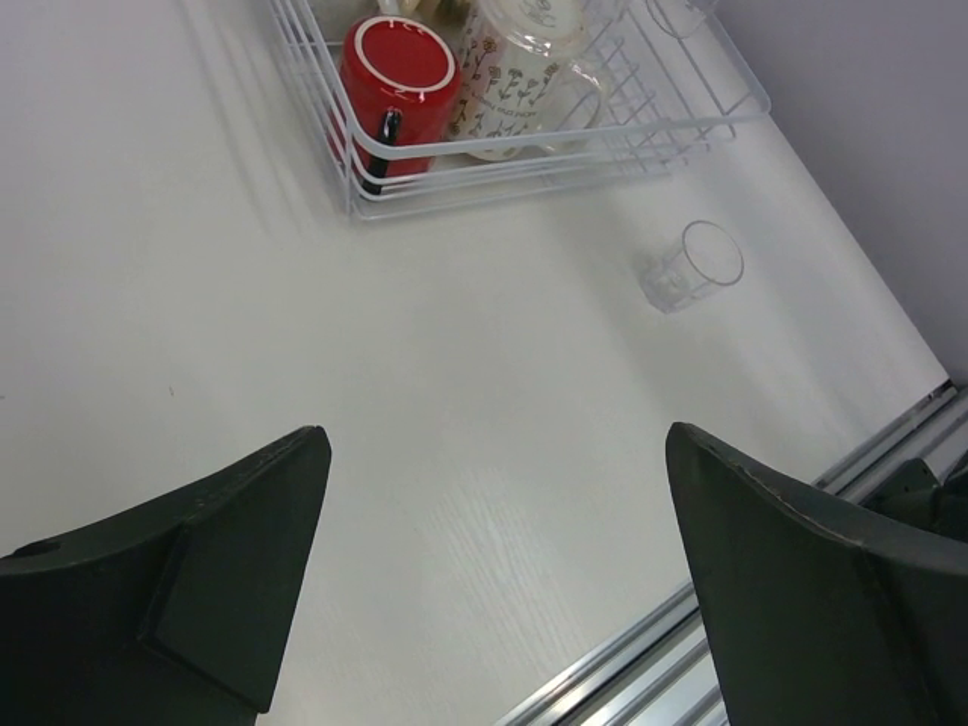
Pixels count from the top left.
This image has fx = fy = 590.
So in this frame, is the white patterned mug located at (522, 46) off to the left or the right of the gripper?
right
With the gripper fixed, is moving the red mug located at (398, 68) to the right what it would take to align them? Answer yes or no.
yes
